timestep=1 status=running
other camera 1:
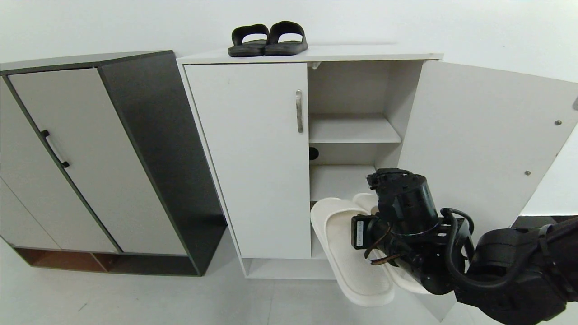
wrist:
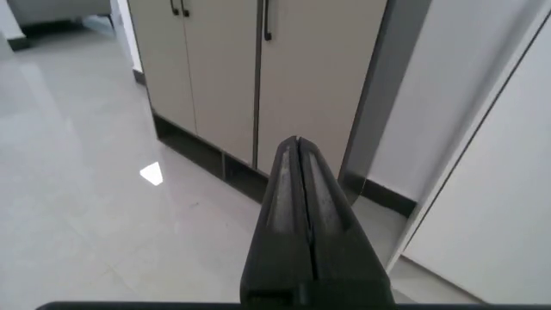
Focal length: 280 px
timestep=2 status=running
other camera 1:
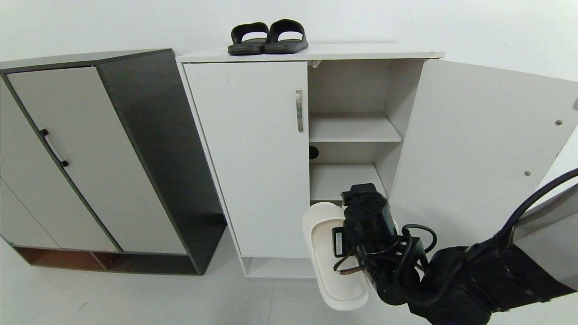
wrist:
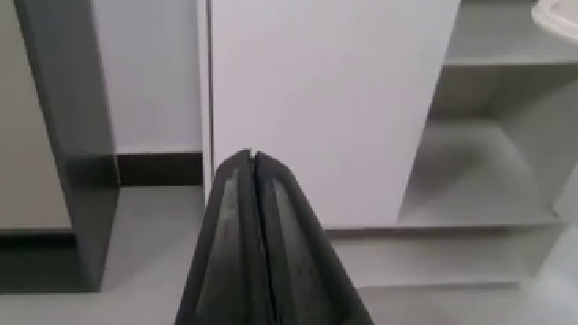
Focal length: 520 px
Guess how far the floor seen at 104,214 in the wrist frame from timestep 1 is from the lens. It's about 88.1 centimetres away.
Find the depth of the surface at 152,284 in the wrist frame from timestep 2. Approximately 82.1 centimetres.
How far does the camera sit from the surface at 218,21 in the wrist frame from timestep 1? 68.1 centimetres from the camera.
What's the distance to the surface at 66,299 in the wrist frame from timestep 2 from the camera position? Maybe 78.0 centimetres.
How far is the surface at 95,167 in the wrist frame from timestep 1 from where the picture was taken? I'd say 103.0 centimetres.
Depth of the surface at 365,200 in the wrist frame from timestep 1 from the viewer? I'd estimate 98.8 centimetres.
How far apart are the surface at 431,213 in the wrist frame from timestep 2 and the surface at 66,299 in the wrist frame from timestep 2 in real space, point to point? 58.1 centimetres
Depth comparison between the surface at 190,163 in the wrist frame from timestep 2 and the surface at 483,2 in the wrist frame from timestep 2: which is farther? The surface at 190,163 in the wrist frame from timestep 2 is more distant.
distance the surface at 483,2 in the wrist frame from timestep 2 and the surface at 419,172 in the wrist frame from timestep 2 That's roughly 27.5 centimetres.
